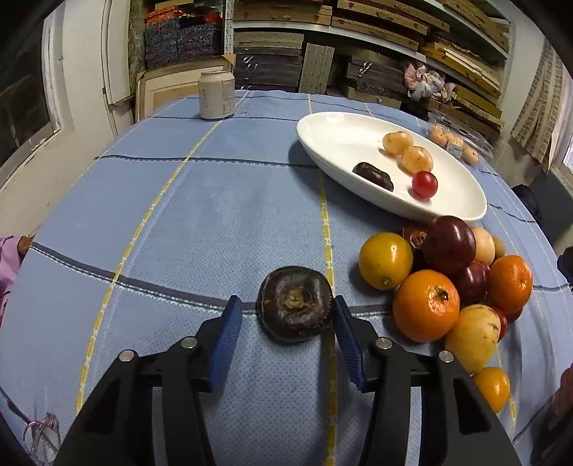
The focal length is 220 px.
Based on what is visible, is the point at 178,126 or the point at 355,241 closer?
the point at 355,241

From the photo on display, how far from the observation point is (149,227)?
162mm

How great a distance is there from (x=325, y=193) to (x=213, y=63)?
4.100ft

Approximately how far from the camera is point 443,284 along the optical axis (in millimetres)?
102

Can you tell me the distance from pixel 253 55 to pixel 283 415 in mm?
1432

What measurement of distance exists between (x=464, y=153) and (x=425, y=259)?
45.7 cm

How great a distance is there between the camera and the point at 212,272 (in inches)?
5.52

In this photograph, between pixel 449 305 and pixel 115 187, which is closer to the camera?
pixel 449 305

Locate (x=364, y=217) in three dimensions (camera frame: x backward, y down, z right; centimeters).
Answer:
(-18.9, -1.4, 7.0)

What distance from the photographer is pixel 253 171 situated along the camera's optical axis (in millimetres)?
225

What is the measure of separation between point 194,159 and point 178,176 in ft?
0.124

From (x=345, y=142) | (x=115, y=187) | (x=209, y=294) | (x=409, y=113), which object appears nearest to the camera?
(x=209, y=294)

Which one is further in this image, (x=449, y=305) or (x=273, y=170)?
(x=273, y=170)

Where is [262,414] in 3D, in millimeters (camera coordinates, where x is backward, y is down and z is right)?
(-84, 92, -12)

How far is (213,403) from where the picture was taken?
0.085 m

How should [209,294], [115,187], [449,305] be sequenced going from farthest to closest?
1. [115,187]
2. [209,294]
3. [449,305]

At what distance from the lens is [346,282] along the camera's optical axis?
144 mm

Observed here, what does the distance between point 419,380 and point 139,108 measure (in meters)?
1.601

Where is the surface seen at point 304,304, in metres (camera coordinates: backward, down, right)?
(-0.107, 0.036, 0.009)

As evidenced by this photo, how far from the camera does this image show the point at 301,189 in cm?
20.9

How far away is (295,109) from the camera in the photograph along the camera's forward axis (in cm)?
39.7

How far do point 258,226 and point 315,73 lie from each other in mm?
1299

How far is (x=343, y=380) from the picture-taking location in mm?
99
